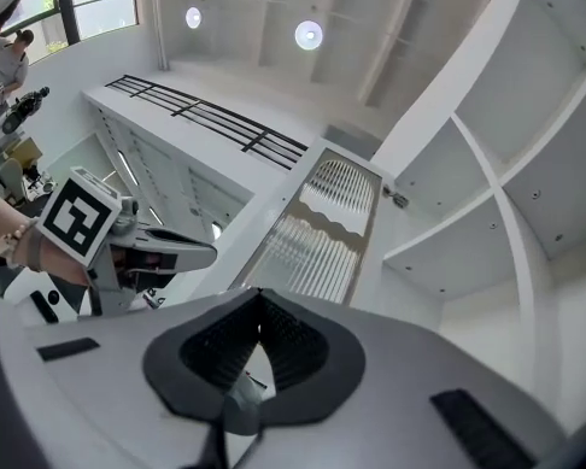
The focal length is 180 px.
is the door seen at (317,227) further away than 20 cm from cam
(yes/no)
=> Yes.
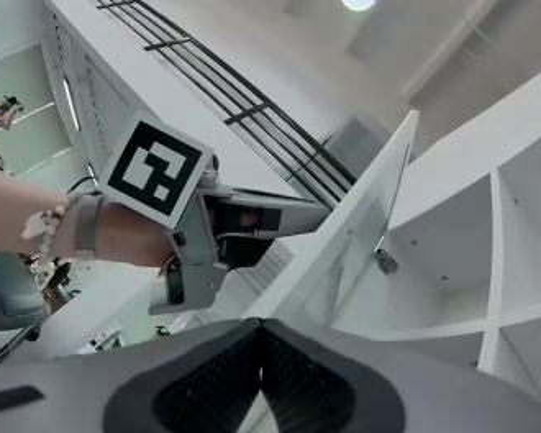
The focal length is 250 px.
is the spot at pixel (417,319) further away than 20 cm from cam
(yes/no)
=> Yes.
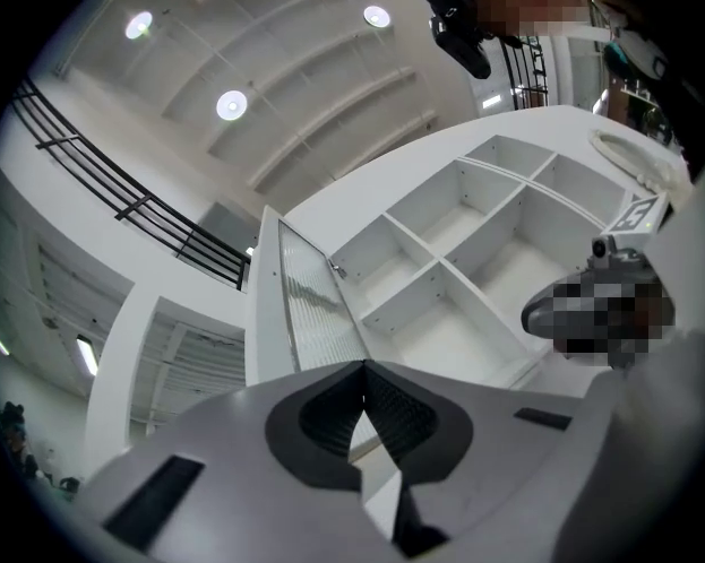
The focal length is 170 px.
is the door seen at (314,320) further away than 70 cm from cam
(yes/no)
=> No.
